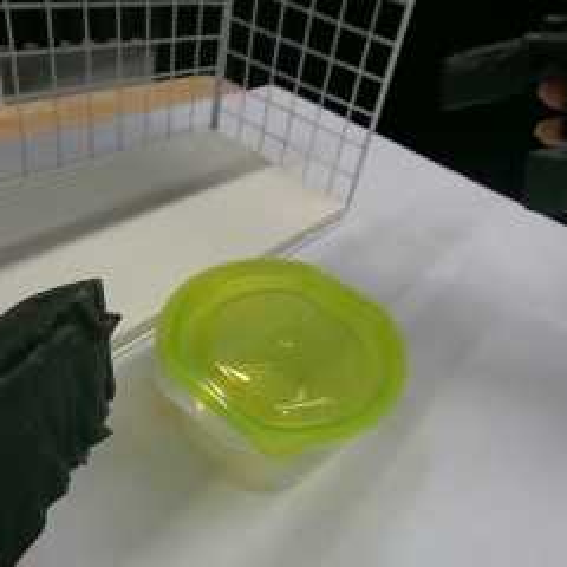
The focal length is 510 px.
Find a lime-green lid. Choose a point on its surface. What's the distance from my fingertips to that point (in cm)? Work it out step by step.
Where the fingertips would meet: pixel (355, 317), depth ≈ 11.4 cm
Lime-green lid: pixel (282, 348), depth ≈ 22.0 cm
Forward = object depth - fingertip depth = 22.0 - 11.4 = 10.6 cm
Right of the fingertips ≈ -2.2 cm
Down from the fingertips ≈ 2.0 cm
Distance = sqrt(forward^2 + right^2 + down^2) = sqrt(10.6^2 + (-2.2)^2 + 2.0^2) = 11.0 cm
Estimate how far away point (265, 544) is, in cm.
21.2
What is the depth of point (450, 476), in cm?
25.9
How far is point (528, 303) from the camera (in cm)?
40.0
